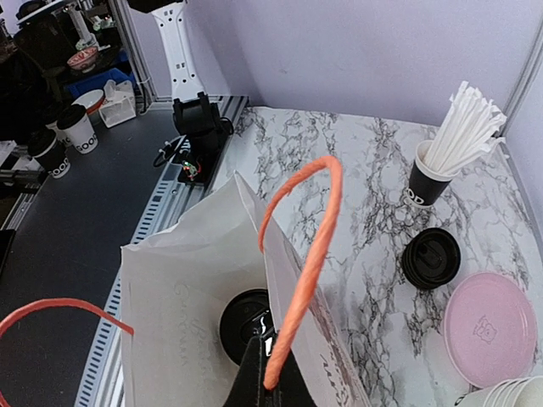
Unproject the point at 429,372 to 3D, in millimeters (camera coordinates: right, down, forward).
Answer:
(244, 253, 334)

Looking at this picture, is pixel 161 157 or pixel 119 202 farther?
pixel 161 157

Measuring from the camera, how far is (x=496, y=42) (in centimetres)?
46.6

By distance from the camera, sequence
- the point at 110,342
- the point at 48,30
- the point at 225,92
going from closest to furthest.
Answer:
the point at 110,342 → the point at 225,92 → the point at 48,30

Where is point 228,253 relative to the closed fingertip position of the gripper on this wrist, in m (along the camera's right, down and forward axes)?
(-0.031, -0.009, 0.144)

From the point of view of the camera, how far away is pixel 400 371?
0.343 m

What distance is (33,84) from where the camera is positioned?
1642 mm

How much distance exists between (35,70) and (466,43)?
97.77 inches

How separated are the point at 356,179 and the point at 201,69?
0.491 meters

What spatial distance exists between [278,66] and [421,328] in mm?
643

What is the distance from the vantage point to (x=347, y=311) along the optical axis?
409 mm

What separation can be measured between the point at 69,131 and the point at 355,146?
68.8 cm

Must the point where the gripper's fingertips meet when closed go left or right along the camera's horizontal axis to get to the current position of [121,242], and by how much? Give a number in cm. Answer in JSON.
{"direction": "left", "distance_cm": 27.4}

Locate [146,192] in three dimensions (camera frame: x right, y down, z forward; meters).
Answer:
(-0.248, -0.018, 0.581)

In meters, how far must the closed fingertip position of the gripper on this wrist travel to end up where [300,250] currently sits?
0.389

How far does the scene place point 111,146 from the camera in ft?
2.258

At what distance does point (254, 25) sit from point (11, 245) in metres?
0.788

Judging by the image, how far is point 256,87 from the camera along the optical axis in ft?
2.416

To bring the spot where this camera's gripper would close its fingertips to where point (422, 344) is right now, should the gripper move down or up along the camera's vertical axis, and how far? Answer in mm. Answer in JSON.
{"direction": "down", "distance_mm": 164}

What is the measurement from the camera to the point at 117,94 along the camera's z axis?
2.339 feet

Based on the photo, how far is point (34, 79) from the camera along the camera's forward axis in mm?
1609

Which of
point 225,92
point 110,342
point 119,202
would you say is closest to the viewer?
point 110,342

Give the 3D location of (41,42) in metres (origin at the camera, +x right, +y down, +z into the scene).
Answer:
(-1.681, -1.199, 1.535)

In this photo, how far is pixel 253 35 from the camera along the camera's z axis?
0.618 meters

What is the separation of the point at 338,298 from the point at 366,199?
0.203 metres

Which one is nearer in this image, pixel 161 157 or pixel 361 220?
pixel 361 220

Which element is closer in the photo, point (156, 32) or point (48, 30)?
point (156, 32)
